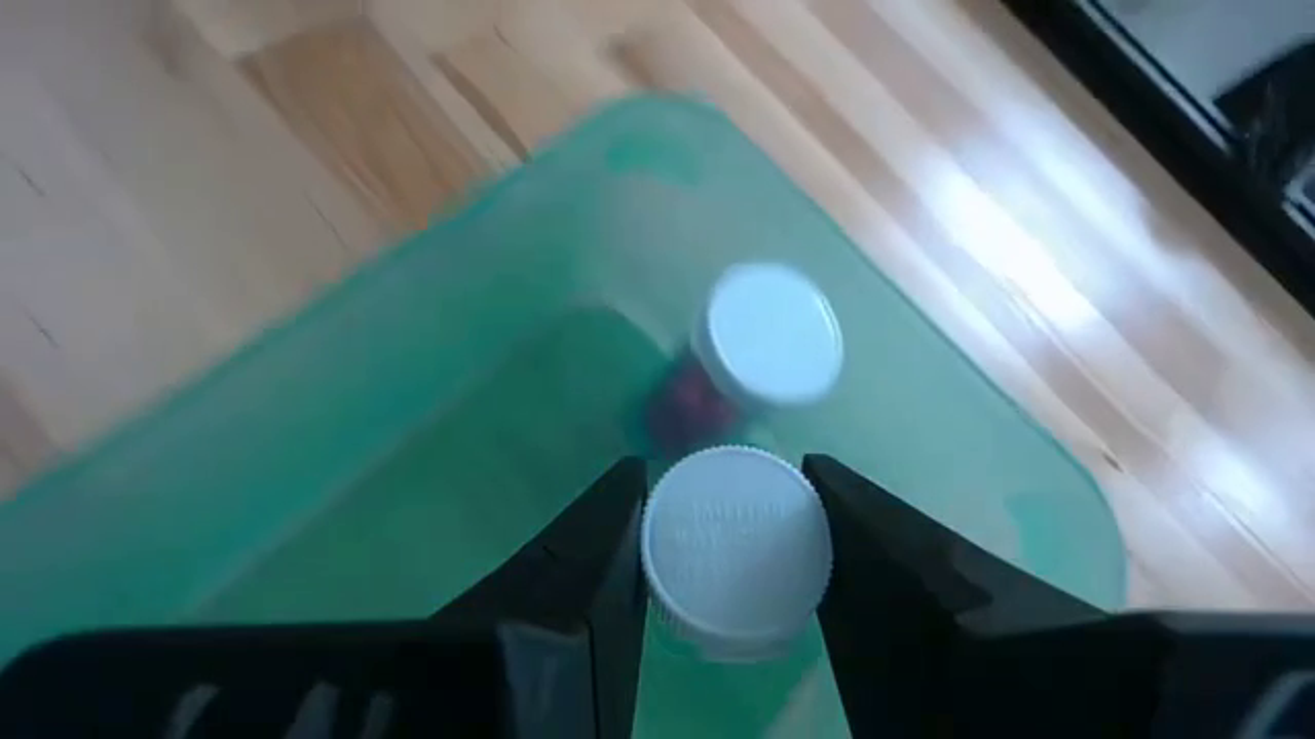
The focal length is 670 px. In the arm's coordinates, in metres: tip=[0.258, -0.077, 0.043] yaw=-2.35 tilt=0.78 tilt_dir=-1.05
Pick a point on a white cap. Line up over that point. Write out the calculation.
White cap: at (738, 516)
Going straight down, the gripper lands at: (736, 484)
Gap right in the image: about -0.006 m
Gap up in the image: about -0.008 m
Image right, in the arm's axes = (cos(yaw), sin(yaw)) = (cos(-2.35), sin(-2.35)) = (-0.703, -0.711)
Image up, in the arm's axes = (-sin(yaw), cos(yaw)) = (0.711, -0.703)
Move = gap right * image right + gap up * image up = -0.006 * (-0.703, -0.711) + (-0.008) * (0.711, -0.703) = (-0.001, 0.010) m
Goal = tip + move = (0.258, -0.077) + (-0.001, 0.010) = (0.257, -0.067) m
Distance to move = sqrt((-0.001)^2 + 0.010^2) = 0.010 m
Lined up to begin with (within 0.02 m)? 0.010 < 0.02, so yes
